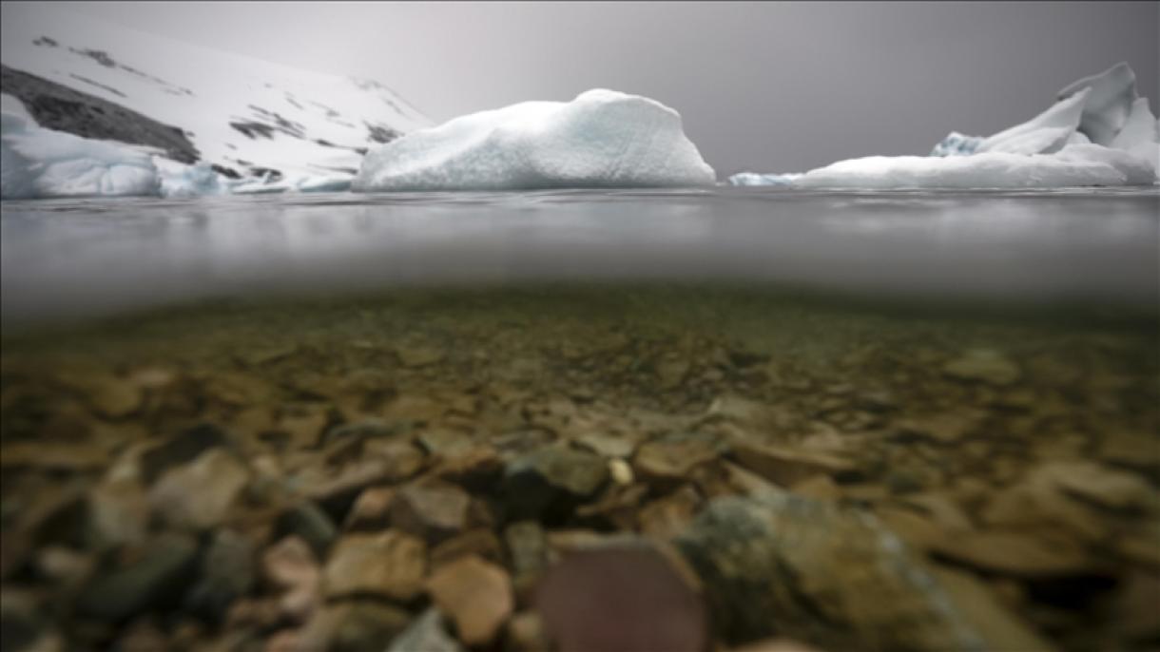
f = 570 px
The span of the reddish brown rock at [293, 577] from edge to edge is 4 cm.
